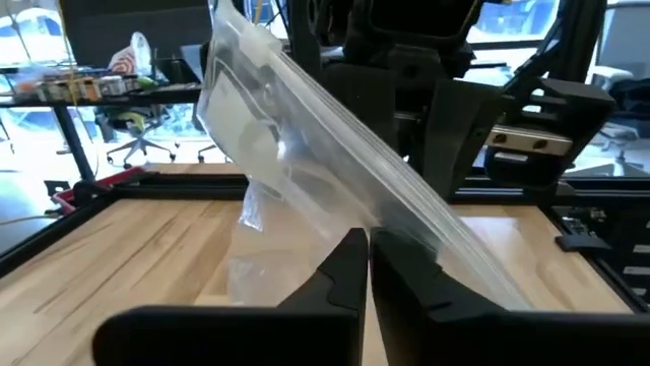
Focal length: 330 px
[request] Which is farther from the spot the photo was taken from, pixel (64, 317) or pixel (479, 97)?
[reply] The farther one is pixel (64, 317).
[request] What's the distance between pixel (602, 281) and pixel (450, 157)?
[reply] Approximately 35.1 centimetres.
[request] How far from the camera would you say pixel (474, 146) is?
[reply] Estimated at 15.6 centimetres.
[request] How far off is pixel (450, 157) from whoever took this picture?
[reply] Around 14.6 centimetres.
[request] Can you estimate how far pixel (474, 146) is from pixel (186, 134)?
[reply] I get 365.4 centimetres.
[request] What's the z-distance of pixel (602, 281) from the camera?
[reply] The depth is 36.0 centimetres.
